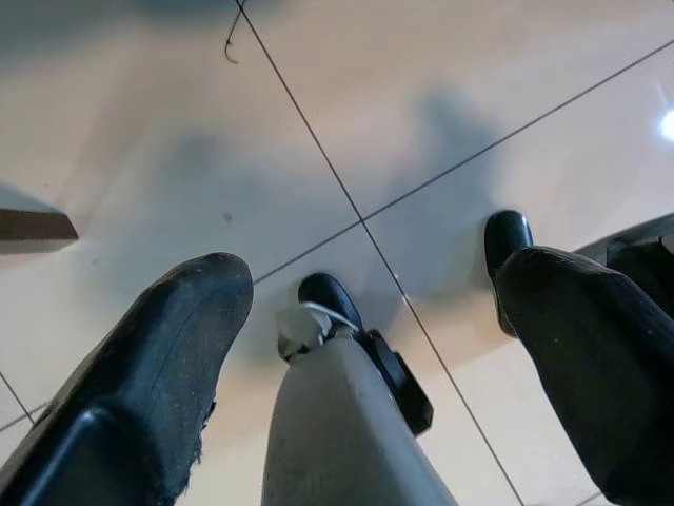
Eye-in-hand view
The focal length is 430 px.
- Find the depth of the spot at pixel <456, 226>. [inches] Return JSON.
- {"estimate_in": 24.7}
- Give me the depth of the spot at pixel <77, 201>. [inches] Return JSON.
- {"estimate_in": 24.4}
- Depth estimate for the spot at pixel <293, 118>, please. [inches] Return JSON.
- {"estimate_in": 23.8}
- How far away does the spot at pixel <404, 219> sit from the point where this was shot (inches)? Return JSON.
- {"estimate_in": 24.6}
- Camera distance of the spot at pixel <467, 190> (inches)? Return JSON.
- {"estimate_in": 24.4}
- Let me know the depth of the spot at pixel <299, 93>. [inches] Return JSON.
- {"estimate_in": 23.7}
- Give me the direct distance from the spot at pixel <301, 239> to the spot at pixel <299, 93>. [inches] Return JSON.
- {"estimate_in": 8.3}
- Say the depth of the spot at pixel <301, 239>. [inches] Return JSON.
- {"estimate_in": 24.2}
